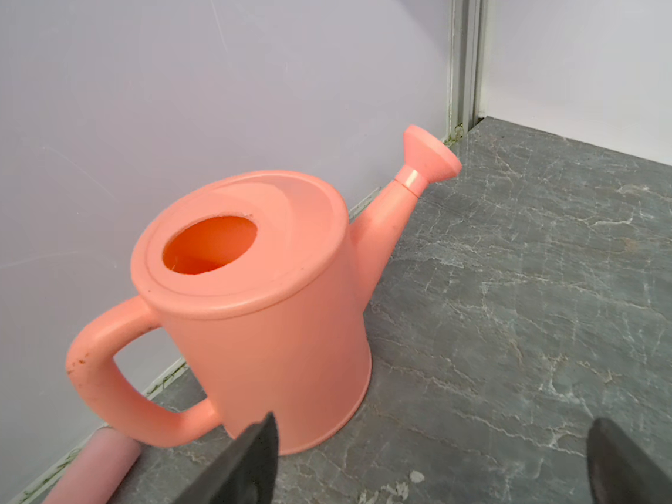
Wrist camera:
| camera depth of the spot at pixel column 377, row 97 | 416 millimeters. |
| camera-to-pink watering can at column 266, row 301 distance | 169 millimeters. |
| more distant of the spot at pixel column 429, row 252 / the spot at pixel column 320, row 294 | The spot at pixel column 429, row 252. |
| closest between the spot at pixel column 348, row 39 and the spot at pixel column 399, row 492 | The spot at pixel column 399, row 492. |
| the spot at pixel column 362, row 219 z-depth | 240 millimeters. |
| the spot at pixel column 111, row 382 z-depth | 199 millimeters. |
